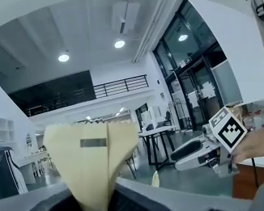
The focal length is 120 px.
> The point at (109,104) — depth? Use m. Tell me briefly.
The camera is 6.77 metres from the point at (109,104).
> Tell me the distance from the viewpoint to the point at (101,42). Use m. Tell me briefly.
It's 6.67 metres away.
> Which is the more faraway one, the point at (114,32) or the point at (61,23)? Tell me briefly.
The point at (114,32), I'd say.
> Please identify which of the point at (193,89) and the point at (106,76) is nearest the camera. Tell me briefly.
The point at (193,89) sits closer.
